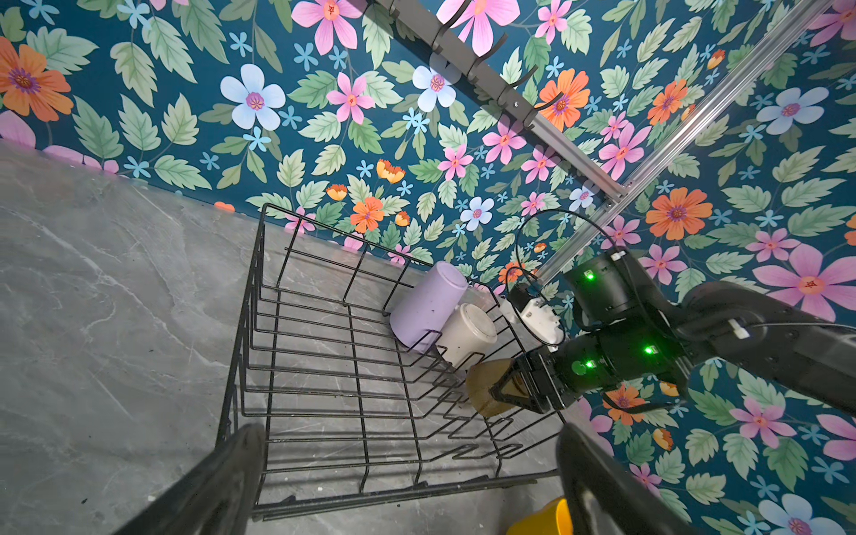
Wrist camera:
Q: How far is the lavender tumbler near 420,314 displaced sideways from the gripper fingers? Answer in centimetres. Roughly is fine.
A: Best guess: 2 cm to the right.
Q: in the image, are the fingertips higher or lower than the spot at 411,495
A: The fingertips are higher in the image.
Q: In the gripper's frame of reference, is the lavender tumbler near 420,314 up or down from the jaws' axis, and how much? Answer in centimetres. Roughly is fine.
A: You'd move 18 cm down.
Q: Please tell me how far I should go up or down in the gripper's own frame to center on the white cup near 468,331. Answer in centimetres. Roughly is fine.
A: Go 22 cm down.
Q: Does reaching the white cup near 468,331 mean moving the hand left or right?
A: I'm going with right.
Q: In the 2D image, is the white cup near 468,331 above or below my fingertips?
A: The white cup near 468,331 appears above the fingertips in the 2D image.
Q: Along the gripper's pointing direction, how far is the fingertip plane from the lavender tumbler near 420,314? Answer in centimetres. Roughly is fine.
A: About 33 cm along the axis.
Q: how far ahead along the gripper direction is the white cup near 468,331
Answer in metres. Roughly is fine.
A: Close to 0.34 m.
